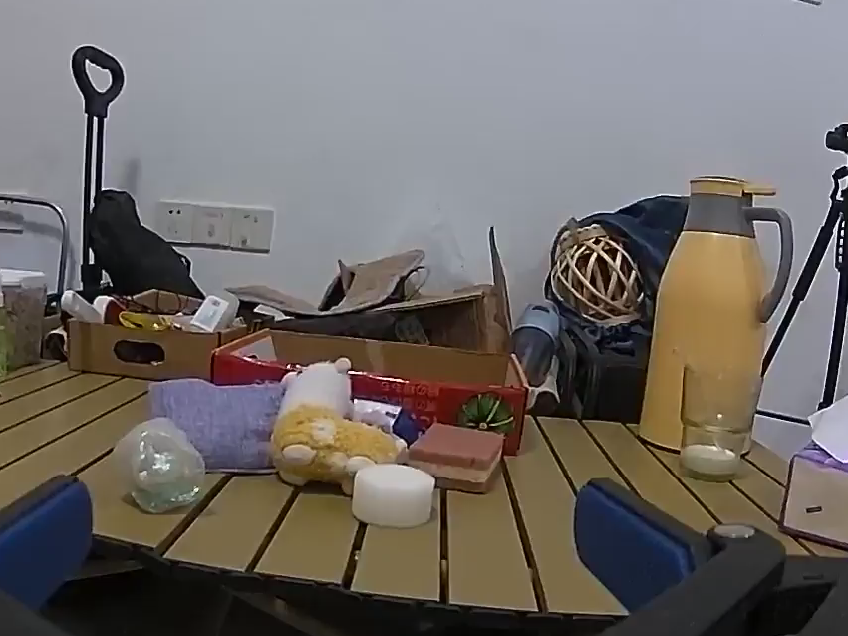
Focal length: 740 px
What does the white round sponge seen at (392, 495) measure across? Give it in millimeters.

Maybe 58 millimeters.

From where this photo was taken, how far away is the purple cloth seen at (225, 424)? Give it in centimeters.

Looks like 60.9 centimeters.

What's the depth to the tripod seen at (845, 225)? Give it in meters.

The depth is 1.096 meters.

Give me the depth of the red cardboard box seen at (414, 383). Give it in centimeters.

I'd estimate 73.0 centimeters.

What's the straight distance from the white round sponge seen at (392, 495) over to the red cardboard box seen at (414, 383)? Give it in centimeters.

Close to 22.0 centimeters.

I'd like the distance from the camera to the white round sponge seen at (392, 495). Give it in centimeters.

52.1 centimeters from the camera.

